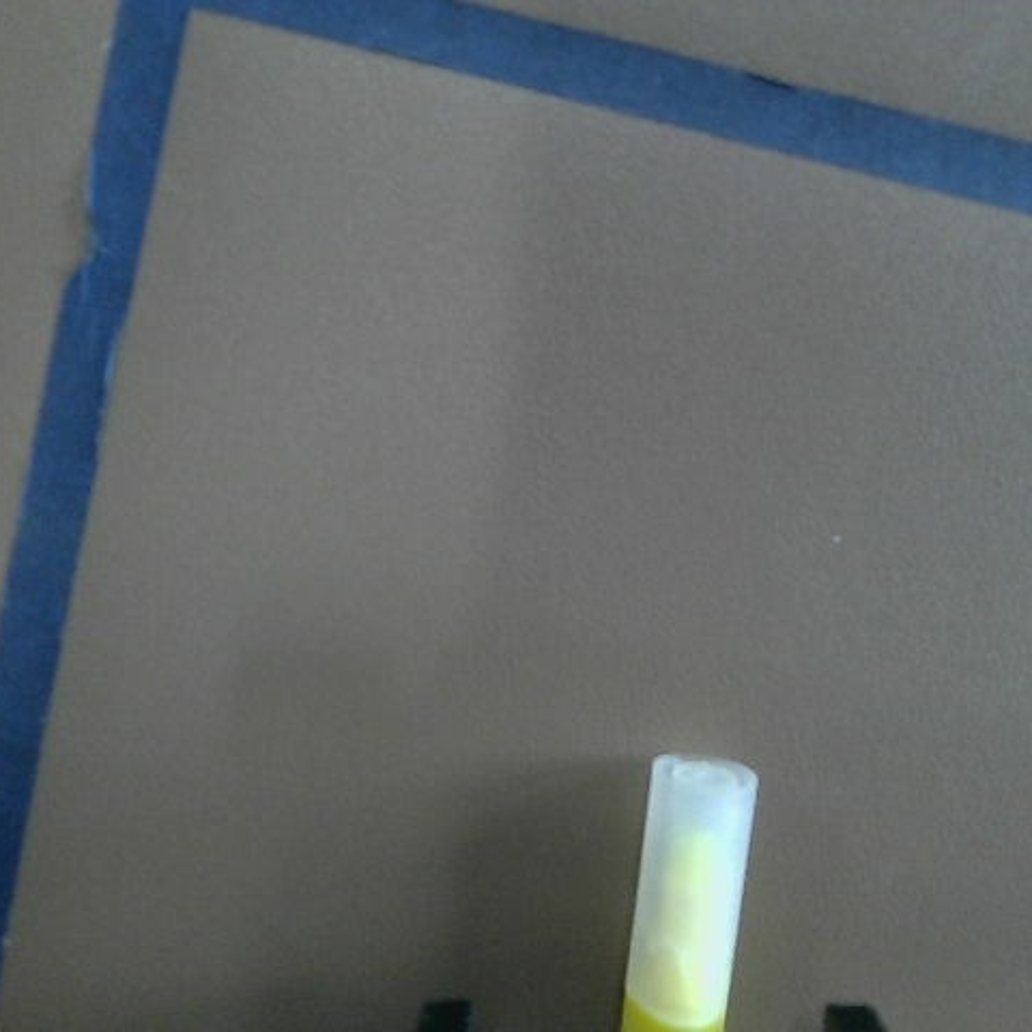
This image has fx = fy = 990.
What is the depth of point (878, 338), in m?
0.15
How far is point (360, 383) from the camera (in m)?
0.15
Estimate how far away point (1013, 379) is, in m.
0.15
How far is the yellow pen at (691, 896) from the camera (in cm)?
15.1
